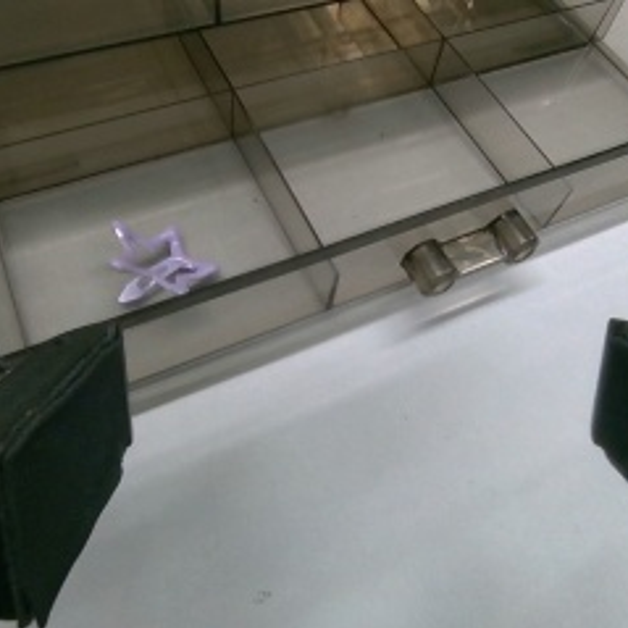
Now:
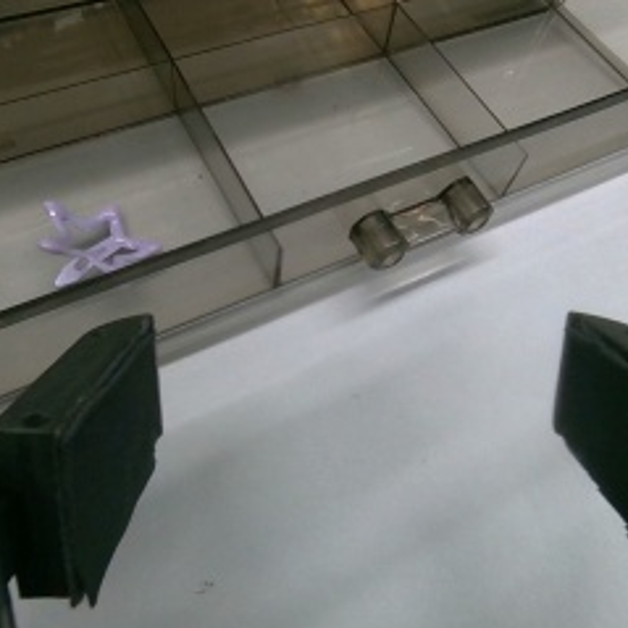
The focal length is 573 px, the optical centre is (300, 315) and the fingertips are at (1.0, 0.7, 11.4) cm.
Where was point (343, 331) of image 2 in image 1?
[392, 353]
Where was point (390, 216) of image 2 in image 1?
[441, 245]
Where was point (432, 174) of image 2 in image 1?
[481, 208]
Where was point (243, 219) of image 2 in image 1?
[297, 243]
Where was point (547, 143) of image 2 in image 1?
[591, 178]
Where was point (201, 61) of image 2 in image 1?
[258, 91]
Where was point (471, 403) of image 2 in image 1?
[516, 425]
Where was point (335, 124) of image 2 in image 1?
[382, 152]
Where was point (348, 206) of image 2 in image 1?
[402, 236]
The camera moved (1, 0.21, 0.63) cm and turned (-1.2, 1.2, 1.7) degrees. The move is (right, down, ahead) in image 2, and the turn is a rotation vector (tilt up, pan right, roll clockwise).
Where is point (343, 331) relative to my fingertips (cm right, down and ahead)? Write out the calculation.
In image 1: (392, 353)
Lens distortion: small
Corrected for the turn = (392, 353) rotated by (1.2, -1.2, -1.7) degrees = (381, 338)
Shift in x = 381 - 343 = 38 px
Pixels from centre = 381 - 300 = 81 px
Depth = (focal length · move right - pixels from centre · move ahead) / shift = (573 · 1 - 81 · 0.63) / 38 = (573 - 51.03) / 38 = 521.97 / 38 = 13.7 cm
Right of the camera = (x - centre x) · depth / focal length = (343 - 300) · 13.7 / 573 = 1.0 cm
Down from the camera = (y - centre y) · depth / focal length = (331 - 315) · 13.7 / 573 = 0.4 cm
From the fingertips = (right, down, depth) - fingertips = (1.0, 0.4, 13.7) - (1.0, 0.7, 11.4) = (0.0, -0.3, 2.3) cm
Is that point where the fingertips would close? no
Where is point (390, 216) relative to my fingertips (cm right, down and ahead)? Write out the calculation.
In image 1: (441, 245)
Lens distortion: small
Corrected for the turn = (441, 245) rotated by (1.2, -1.2, -1.7) degrees = (426, 229)
Shift in x = 426 - 390 = 36 px
Pixels from centre = 426 - 300 = 126 px
Depth = (focal length · move right - pixels from centre · move ahead) / shift = (573 · 1 - 126 · 0.63) / 36 = (573 - 79.38) / 36 = 493.62 / 36 = 13.7 cm
Right of the camera = (x - centre x) · depth / focal length = (390 - 300) · 13.7 / 573 = 2.2 cm
Down from the camera = (y - centre y) · depth / focal length = (216 - 315) · 13.7 / 573 = -2.4 cm
From the fingertips = (right, down, depth) - fingertips = (2.2, -2.4, 13.7) - (1.0, 0.7, 11.4) = (1.2, -3.1, 2.3) cm
Is that point where the fingertips would close? no
